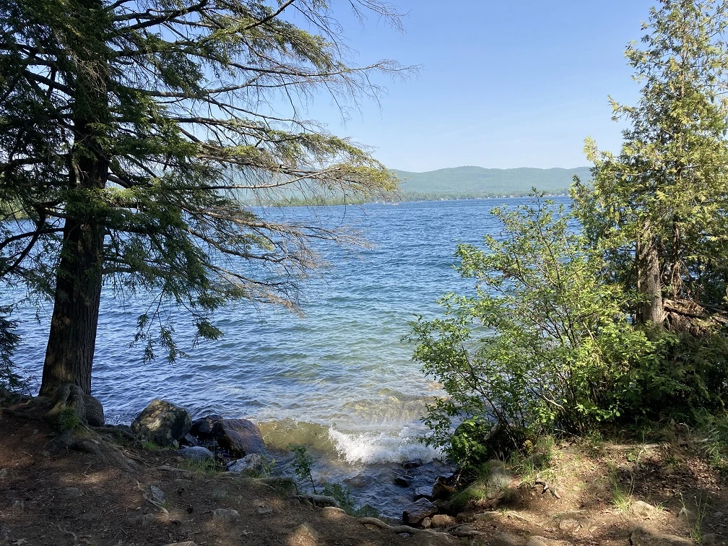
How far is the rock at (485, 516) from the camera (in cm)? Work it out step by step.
Edge pixels: (472, 516), (501, 515)
Real size ≈ 30.2 cm
Apparent size = √((501 - 472)² + (516 - 515)²) = 29 px
Focal length ≈ 440 px
Depth = focal length × real size / apparent size = 440 × 30.2 / 29 = 458.2 cm
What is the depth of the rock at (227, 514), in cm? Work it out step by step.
Edge pixels: (212, 515), (239, 515)
Real size ≈ 26.9 cm
Apparent size = 239 - 212 = 27 px
Depth = focal length × real size / apparent size = 440 × 26.9 / 27 = 438.4 cm
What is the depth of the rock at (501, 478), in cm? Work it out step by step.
Edge pixels: (487, 478), (512, 478)
Real size ≈ 29.8 cm
Apparent size = 512 - 487 = 25 px
Depth = focal length × real size / apparent size = 440 × 29.8 / 25 = 524.5 cm
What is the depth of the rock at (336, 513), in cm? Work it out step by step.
Edge pixels: (322, 514), (348, 515)
Real size ≈ 28.1 cm
Apparent size = √((348 - 322)² + (515 - 514)²) = 26 px
Depth = focal length × real size / apparent size = 440 × 28.1 / 26 = 475.5 cm
